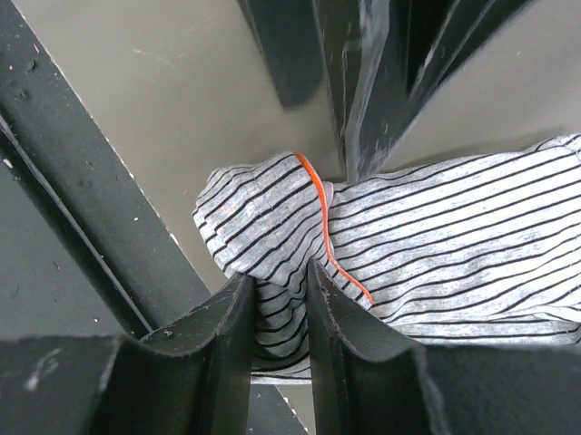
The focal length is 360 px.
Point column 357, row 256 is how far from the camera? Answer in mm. The image puts point column 357, row 256 at a depth of 152 millimetres.
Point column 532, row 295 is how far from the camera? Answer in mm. The image puts point column 532, row 295 at a depth of 152 millimetres.
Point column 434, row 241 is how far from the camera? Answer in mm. The image puts point column 434, row 241 at a depth of 154 millimetres.
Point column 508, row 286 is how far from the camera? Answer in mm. The image puts point column 508, row 286 at a depth of 150 millimetres.
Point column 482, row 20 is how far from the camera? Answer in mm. The image puts point column 482, row 20 at a depth of 91 millimetres.
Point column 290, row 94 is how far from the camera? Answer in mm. The image puts point column 290, row 94 at a depth of 163 millimetres.
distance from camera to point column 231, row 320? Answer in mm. Point column 231, row 320 is at a depth of 85 millimetres.
